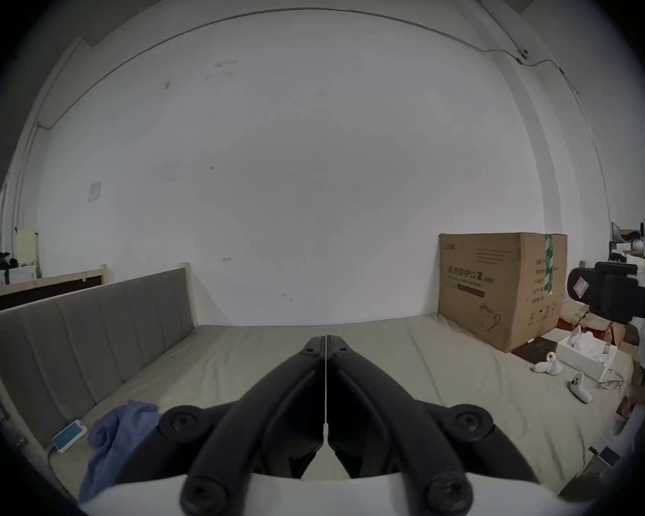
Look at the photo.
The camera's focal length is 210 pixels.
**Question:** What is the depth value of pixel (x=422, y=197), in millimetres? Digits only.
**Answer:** 1109

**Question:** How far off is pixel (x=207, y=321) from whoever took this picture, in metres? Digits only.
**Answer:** 1.106

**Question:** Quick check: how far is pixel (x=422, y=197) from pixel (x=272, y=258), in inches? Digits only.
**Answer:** 37.1

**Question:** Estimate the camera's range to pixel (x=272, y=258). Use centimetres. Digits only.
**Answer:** 109.6

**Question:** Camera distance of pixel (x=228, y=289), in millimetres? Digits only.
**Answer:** 1098

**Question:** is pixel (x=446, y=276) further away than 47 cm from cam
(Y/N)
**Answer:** Y.

